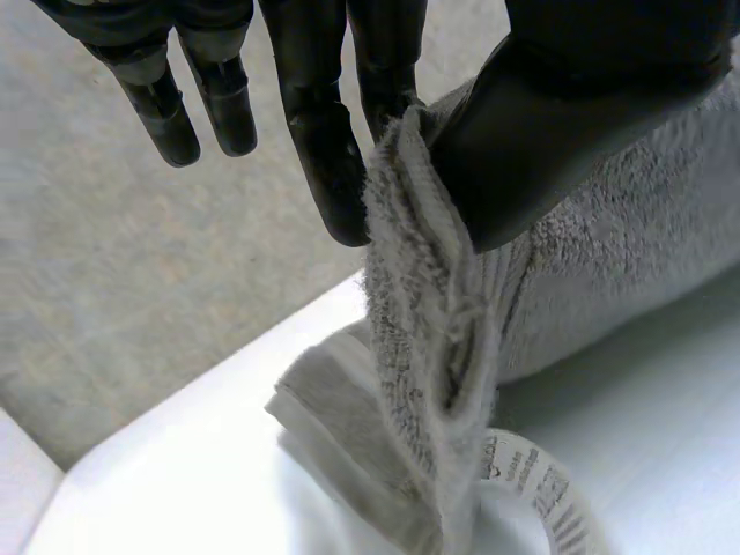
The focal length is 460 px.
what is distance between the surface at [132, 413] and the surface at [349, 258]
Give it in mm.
379 mm
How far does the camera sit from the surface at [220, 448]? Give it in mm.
453 mm
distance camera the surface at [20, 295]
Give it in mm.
561 mm
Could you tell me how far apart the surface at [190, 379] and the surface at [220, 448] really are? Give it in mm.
221 mm
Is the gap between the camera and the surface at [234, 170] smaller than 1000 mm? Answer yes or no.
Yes
